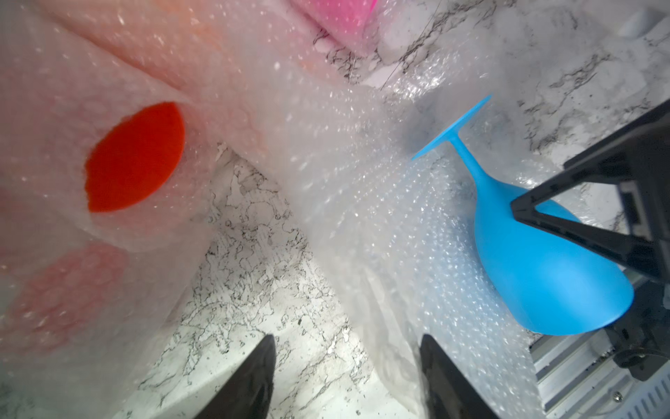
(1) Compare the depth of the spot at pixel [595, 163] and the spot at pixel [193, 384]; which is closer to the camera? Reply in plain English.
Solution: Looks like the spot at pixel [595, 163].
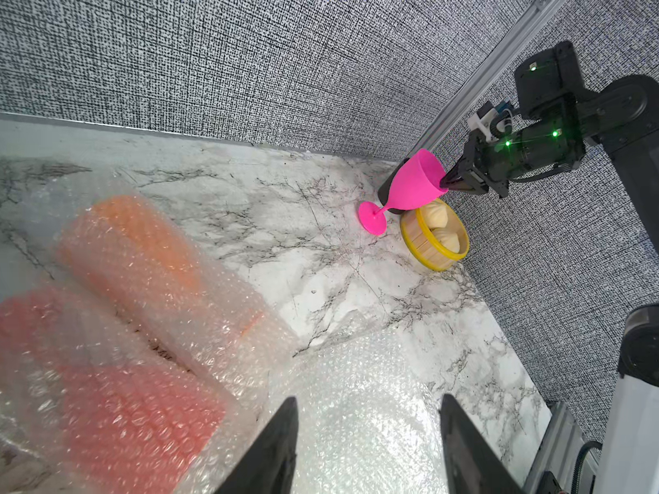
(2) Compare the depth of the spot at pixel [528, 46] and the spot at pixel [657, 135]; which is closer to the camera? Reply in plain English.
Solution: Looks like the spot at pixel [657, 135].
